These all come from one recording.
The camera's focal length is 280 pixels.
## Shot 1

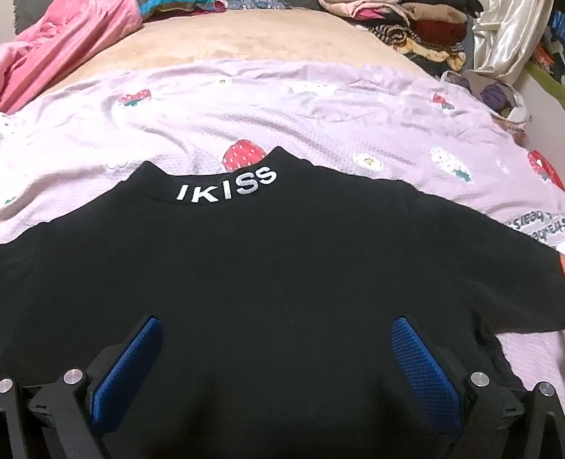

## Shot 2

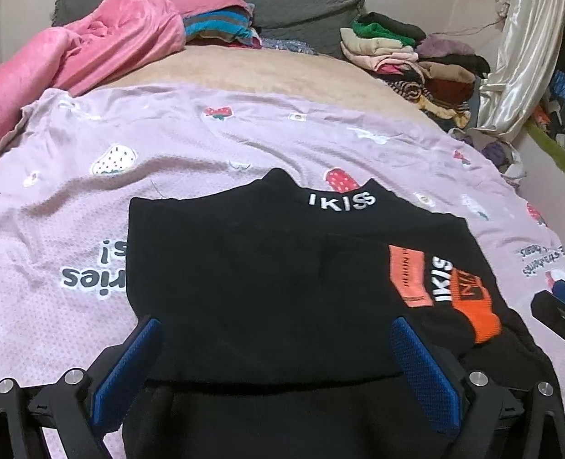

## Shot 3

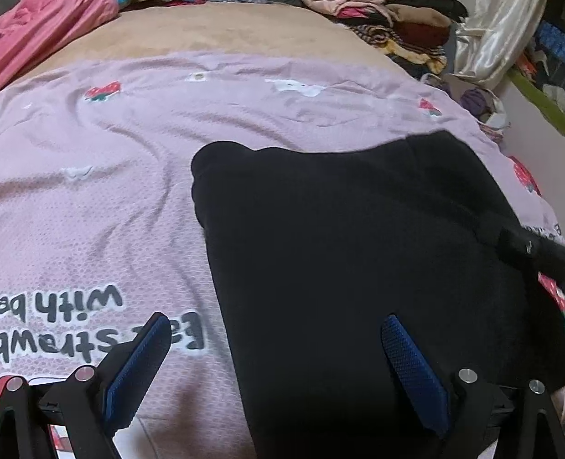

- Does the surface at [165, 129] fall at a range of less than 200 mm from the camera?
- no
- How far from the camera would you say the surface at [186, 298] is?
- 169 mm
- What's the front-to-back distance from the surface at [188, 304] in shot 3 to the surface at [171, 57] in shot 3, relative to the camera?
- 223 mm
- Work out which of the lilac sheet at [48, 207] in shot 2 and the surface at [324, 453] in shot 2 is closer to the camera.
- the surface at [324, 453] in shot 2
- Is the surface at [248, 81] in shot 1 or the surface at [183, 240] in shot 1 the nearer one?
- the surface at [183, 240] in shot 1
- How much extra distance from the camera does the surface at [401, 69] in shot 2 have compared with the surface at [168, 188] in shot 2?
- 1073 mm
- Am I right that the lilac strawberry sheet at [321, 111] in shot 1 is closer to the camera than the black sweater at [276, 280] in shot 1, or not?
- no
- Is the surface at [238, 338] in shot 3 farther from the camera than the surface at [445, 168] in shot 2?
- no
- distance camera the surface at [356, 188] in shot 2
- 366 mm
